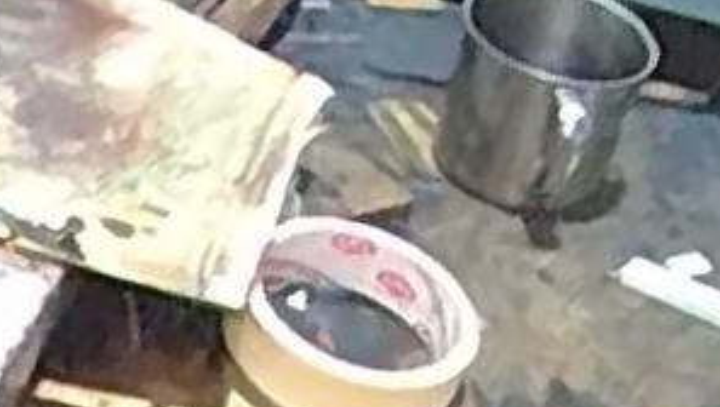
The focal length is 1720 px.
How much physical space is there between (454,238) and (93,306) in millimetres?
172

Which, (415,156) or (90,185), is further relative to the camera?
(415,156)

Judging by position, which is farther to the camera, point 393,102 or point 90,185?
point 393,102

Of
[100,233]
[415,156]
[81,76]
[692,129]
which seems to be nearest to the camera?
[100,233]

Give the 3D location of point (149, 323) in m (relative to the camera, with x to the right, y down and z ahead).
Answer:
(-0.076, 0.043, 0.616)

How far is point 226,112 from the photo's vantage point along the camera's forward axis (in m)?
0.651

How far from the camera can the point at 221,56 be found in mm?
676

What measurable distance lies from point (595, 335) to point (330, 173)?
0.422 feet

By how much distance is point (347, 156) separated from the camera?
2.393 feet

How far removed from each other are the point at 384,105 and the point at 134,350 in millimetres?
209

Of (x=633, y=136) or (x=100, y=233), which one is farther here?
(x=633, y=136)

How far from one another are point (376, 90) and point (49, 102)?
0.200 metres

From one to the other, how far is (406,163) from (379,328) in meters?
0.128

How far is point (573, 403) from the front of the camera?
0.651m

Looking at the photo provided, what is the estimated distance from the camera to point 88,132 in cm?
63.2

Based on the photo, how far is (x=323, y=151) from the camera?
0.720 m

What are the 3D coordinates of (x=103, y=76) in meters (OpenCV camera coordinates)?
(-0.098, -0.049, 0.660)

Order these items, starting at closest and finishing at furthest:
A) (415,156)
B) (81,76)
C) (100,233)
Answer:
(100,233) < (81,76) < (415,156)

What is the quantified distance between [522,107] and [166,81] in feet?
0.481

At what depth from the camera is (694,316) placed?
2.315ft

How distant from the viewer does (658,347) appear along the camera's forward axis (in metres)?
0.693

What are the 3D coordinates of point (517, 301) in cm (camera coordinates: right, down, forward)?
(6.2, 3.9, 68.3)

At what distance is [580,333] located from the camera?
0.680 meters
